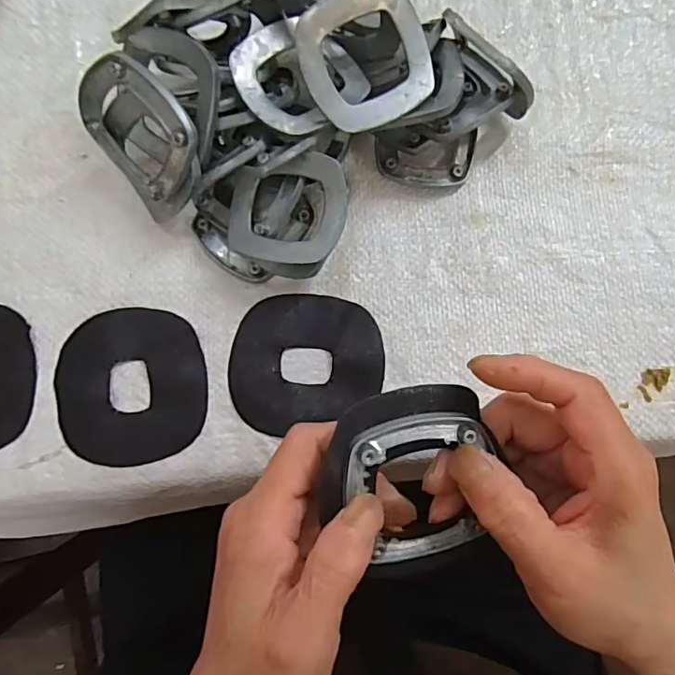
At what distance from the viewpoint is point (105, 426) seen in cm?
28.9

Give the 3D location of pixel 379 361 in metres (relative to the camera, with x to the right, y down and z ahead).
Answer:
(0.024, 0.013, 0.285)

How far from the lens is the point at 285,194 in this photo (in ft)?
0.896

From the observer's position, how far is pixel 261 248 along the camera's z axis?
0.901 feet

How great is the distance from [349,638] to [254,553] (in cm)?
20.9

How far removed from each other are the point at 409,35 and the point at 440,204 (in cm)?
8.6

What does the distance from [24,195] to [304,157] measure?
0.533 feet

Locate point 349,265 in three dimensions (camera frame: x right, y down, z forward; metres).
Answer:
(0.008, -0.040, 0.296)

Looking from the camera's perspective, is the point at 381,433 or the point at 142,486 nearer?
the point at 381,433

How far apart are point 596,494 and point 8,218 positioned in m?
0.324

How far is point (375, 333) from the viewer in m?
0.287

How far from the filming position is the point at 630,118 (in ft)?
0.967

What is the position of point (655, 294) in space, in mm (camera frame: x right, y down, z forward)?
(182, -24, 281)

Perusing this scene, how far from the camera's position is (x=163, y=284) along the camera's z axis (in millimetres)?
301

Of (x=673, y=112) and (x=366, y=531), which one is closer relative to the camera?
(x=366, y=531)

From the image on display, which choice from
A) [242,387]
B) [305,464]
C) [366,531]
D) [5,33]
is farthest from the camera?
[5,33]

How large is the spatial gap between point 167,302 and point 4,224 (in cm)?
10.0

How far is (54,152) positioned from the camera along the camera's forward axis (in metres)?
0.315

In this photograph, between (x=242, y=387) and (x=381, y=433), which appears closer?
(x=381, y=433)

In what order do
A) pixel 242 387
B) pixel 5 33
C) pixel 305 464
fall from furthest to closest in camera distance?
pixel 5 33, pixel 242 387, pixel 305 464

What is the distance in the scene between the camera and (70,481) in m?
0.288

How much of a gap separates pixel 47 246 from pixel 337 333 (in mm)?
167

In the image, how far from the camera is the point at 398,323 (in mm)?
289
